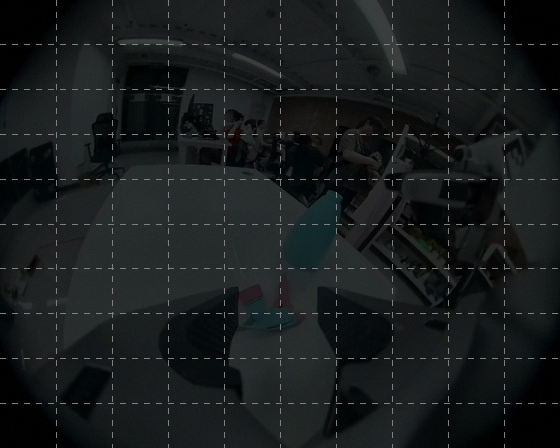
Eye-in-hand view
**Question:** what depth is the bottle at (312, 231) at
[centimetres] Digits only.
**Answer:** 20.4

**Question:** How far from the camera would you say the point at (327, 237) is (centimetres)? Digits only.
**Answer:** 20.2

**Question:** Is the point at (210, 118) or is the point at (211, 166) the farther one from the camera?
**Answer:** point at (210, 118)

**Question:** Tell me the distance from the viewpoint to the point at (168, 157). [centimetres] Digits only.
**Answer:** 269.6

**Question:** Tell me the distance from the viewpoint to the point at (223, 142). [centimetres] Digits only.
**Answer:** 144.1

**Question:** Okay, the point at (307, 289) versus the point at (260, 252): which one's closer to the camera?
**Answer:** point at (307, 289)

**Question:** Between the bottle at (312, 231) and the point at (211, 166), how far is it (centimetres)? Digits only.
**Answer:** 58.6

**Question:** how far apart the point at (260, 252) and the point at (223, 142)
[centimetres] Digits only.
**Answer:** 175.1

